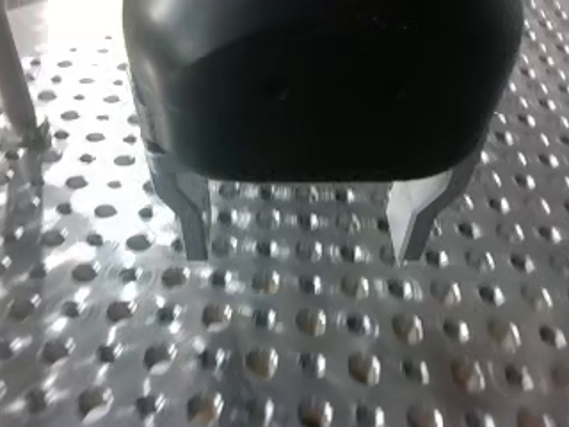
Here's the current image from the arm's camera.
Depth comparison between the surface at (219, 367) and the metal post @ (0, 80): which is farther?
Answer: the metal post @ (0, 80)
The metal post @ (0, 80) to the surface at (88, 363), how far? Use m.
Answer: 0.115 metres
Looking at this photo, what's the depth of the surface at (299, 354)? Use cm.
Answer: 15.1 centimetres
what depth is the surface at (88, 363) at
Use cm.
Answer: 14.5 centimetres
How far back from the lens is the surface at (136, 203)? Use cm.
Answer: 19.3 centimetres
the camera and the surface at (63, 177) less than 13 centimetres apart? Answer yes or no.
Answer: no
